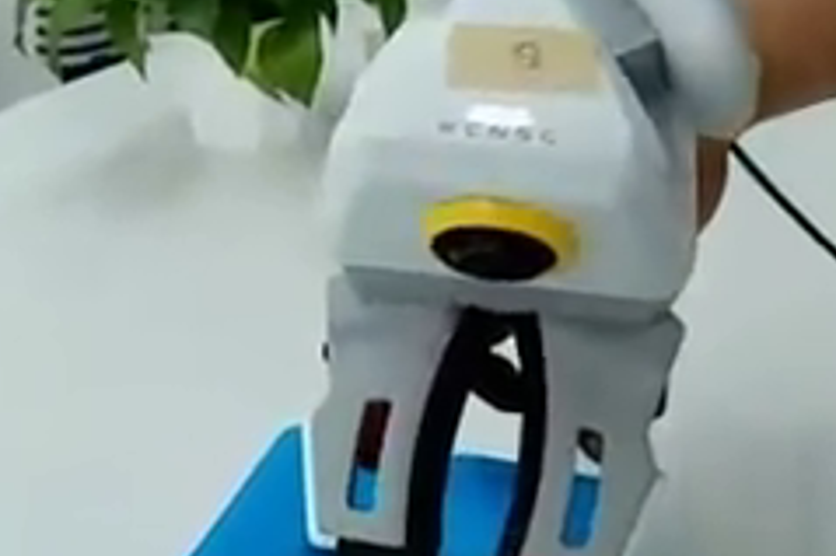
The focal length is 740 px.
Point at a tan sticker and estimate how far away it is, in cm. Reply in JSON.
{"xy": [487, 57], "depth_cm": 11.9}
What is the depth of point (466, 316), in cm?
17.6
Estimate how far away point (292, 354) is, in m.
0.395
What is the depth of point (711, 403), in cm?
33.9
